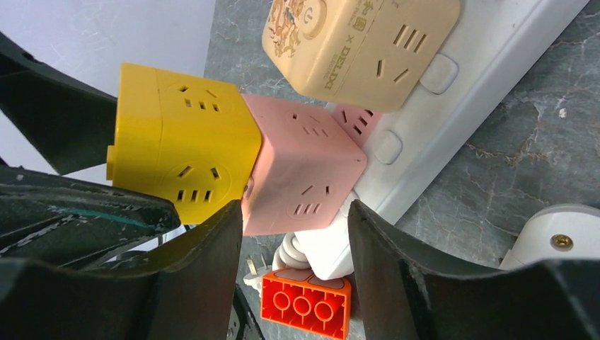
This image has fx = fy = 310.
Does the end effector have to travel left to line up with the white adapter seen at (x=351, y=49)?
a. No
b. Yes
a
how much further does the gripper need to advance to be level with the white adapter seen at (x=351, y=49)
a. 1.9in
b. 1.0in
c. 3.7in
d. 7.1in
b
